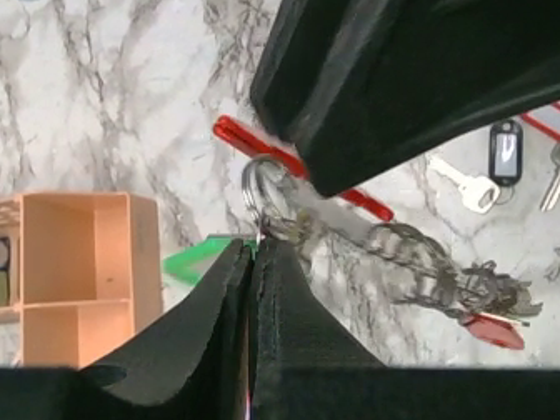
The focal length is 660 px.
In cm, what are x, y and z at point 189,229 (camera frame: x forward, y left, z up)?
(53.1, 7.3, -1.5)

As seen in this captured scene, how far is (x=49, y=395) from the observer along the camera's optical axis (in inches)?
1.30

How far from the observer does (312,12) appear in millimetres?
125

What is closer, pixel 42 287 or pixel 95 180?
pixel 42 287

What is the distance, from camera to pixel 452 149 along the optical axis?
0.47 metres

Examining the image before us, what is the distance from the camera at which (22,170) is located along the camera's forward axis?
0.60m

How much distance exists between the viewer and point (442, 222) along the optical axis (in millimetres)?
461

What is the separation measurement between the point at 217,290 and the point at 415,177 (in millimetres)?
381

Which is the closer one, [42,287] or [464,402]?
[464,402]

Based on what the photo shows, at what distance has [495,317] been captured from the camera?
440 mm

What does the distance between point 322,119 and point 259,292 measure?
0.101 feet

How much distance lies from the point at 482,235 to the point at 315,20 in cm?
35.5

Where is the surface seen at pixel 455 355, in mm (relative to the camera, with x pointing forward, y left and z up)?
(447, -119, -99)

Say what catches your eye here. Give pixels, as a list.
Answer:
- silver split ring (260, 187)
- green tag (187, 262)

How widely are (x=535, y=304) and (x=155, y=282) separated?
0.28 metres

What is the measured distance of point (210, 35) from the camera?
0.55 m

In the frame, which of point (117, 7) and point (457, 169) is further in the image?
point (117, 7)

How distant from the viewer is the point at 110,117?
0.57m
